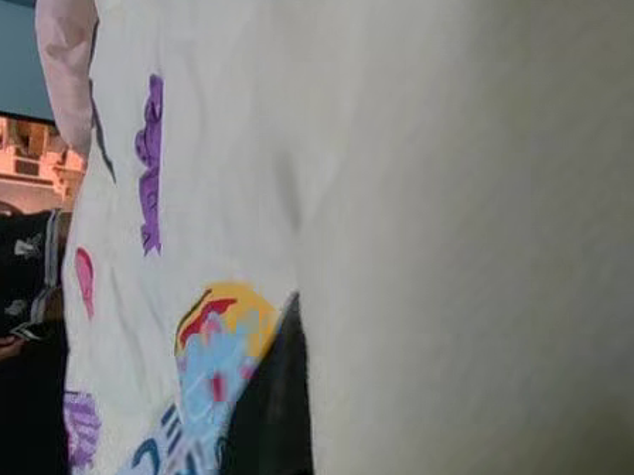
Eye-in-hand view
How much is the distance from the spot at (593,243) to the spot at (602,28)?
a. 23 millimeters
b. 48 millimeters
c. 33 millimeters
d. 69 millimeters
c.

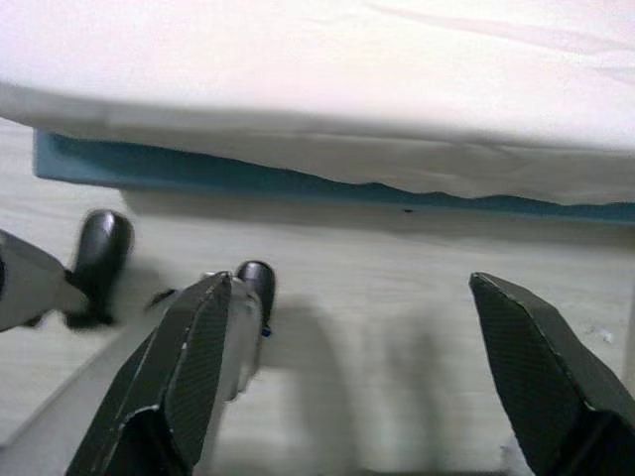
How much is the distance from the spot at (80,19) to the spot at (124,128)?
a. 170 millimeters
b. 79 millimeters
b.

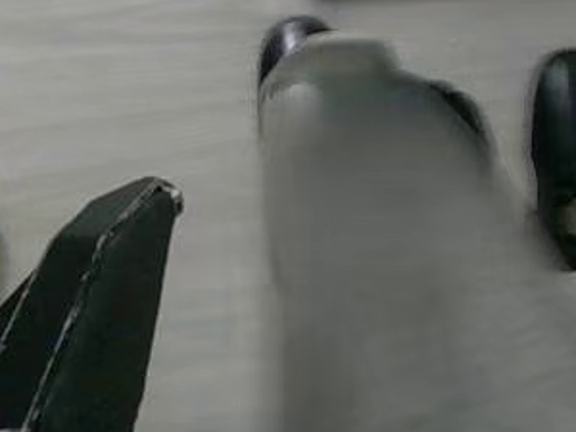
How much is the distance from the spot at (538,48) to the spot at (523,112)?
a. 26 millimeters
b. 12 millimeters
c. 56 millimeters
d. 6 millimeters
c.

